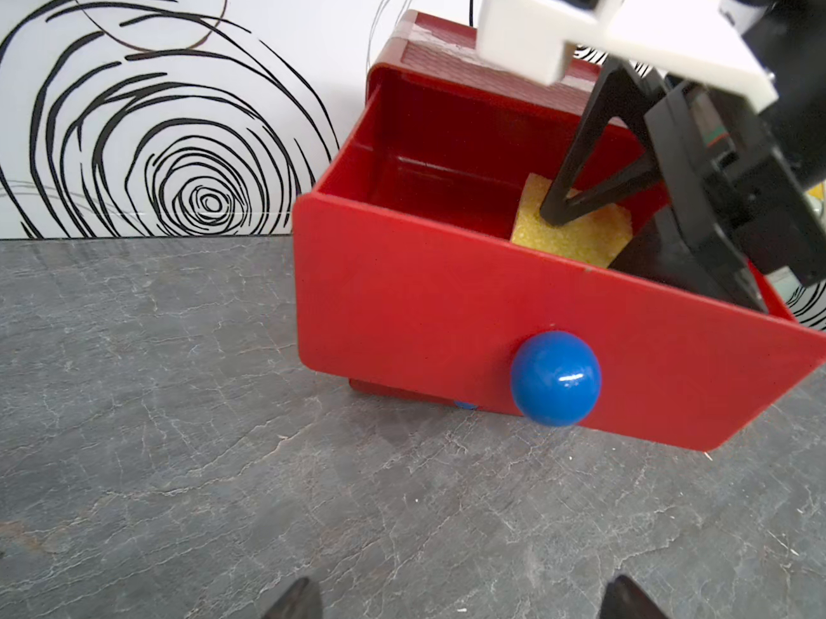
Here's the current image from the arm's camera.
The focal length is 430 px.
gripper opening for the blue knob @ (554, 371) ... 2.9 centimeters
the blue knob @ (554, 371) distance from lens ... 14.0 centimeters
sensor-to-yellow sponge @ (592, 236) distance ... 25.0 centimeters
